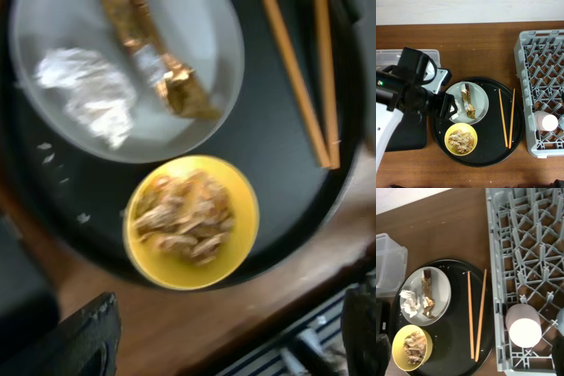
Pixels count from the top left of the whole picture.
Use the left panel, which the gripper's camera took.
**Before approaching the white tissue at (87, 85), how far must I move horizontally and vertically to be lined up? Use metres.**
Move the gripper 0.113 m left and 0.030 m up.

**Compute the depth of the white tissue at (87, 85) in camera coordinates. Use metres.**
Around 0.261 m.

